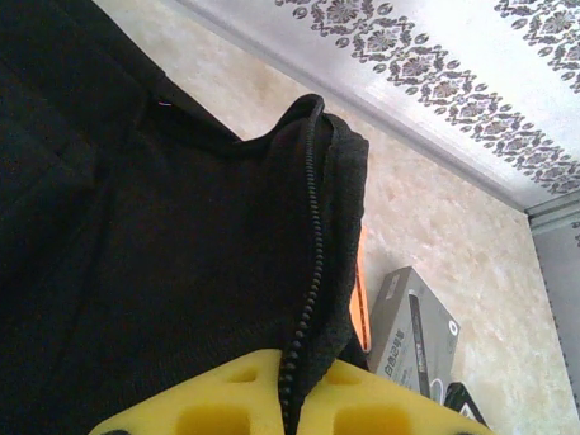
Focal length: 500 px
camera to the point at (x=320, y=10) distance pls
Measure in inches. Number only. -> 18.6
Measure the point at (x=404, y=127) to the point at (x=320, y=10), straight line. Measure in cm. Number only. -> 21.4
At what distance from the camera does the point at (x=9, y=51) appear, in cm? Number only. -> 24.4
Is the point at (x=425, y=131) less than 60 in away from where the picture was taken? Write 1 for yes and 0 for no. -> 1
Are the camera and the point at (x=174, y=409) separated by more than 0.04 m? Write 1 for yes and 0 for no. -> 1
